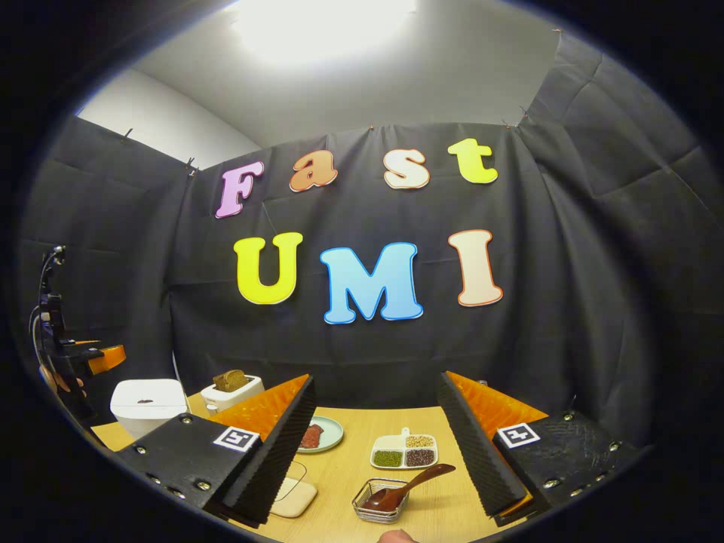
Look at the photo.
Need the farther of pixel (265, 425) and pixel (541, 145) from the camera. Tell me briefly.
Of pixel (265, 425) and pixel (541, 145), the one sitting further away is pixel (541, 145).

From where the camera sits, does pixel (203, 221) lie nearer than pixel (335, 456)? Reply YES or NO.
NO.

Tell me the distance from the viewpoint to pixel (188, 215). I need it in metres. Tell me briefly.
In this image, the depth of pixel (188, 215) is roughly 1.06 m.

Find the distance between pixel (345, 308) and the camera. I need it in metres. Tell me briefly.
Looking through the camera, pixel (345, 308) is about 0.83 m away.

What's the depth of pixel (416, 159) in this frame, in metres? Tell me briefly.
The distance between the lens and pixel (416, 159) is 0.93 m.

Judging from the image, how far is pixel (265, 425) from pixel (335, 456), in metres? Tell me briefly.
The distance of pixel (265, 425) from pixel (335, 456) is about 0.56 m.

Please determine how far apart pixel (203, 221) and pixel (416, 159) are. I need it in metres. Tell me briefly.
Pixel (416, 159) lies at a distance from pixel (203, 221) of about 1.08 m.

